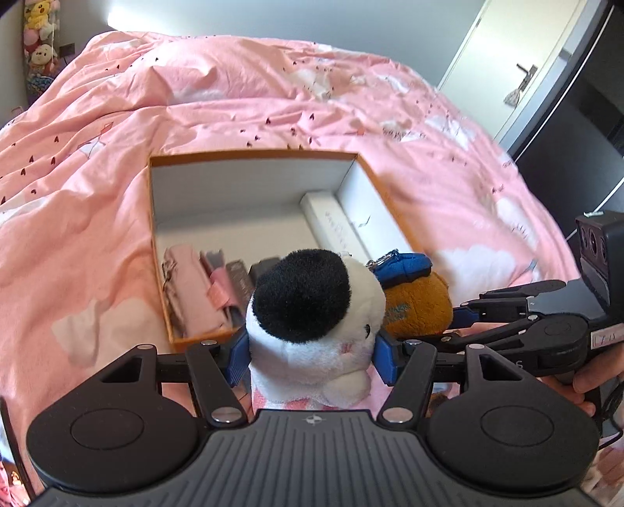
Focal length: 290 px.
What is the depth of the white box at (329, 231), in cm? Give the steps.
Real span ≈ 5.9 cm
Edges: (315, 240), (349, 221)
Span in pixels = √((349 − 315)² + (240 − 221)²) = 39 px
Depth = focal length × real span / span in pixels = 290 × 5.9 / 39 = 43.9 cm
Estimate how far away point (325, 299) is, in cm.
10.6
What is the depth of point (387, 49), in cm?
164.0
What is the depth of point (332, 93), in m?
0.725
